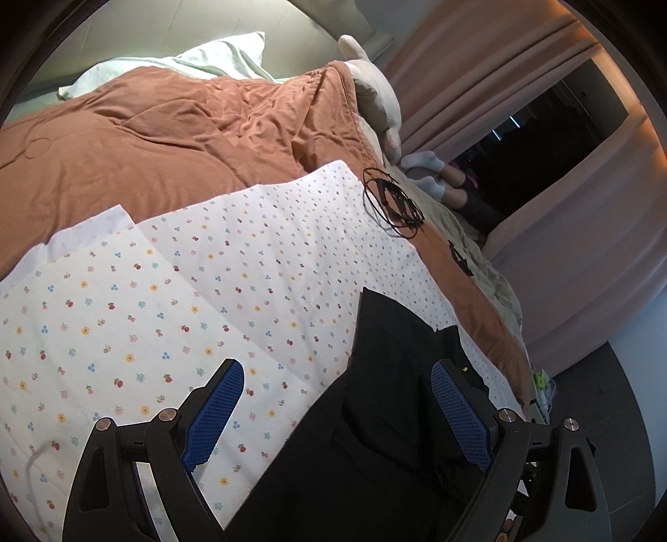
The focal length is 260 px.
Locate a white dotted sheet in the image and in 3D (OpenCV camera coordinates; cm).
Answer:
[188,292], at (-14.3, 0.3, 22.3)

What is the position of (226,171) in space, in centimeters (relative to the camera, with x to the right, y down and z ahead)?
(-18.0, -19.6, 36.9)

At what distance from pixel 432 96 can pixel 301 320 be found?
54.11 inches

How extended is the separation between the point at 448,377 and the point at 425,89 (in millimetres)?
1477

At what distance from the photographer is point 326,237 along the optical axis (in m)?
0.451

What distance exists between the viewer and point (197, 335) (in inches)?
8.08

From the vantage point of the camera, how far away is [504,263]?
1279 millimetres

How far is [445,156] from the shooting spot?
3.892 feet

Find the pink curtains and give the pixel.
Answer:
[584, 250]

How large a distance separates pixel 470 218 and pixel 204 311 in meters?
1.368

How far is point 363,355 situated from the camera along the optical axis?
0.319m

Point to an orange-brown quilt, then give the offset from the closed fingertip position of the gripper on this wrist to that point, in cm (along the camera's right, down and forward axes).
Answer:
(167, 138), offset (-27.4, -28.3, 17.0)

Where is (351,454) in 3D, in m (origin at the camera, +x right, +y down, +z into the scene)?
(0.017, 0.169, 0.224)

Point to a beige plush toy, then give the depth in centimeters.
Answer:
[375,96], 61.9 centimeters

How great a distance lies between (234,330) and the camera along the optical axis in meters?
0.238

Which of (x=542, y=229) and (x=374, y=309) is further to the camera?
(x=542, y=229)

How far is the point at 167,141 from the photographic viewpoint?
30.1cm

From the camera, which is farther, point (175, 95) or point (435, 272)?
point (435, 272)

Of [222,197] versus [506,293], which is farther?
[506,293]

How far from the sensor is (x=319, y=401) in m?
0.239

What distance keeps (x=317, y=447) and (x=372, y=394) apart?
0.104 meters
